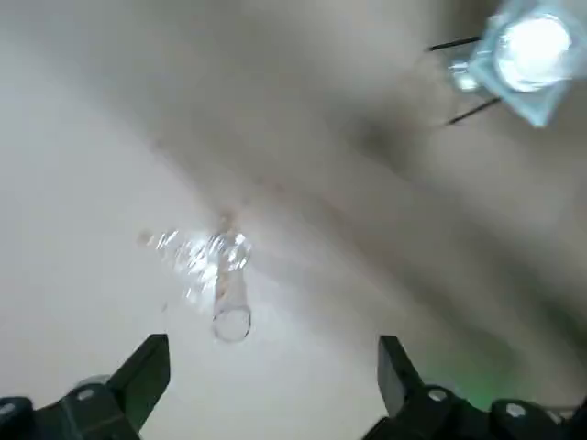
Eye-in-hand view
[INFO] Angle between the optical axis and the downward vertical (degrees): 15°
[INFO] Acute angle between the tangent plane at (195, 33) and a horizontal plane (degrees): 0°
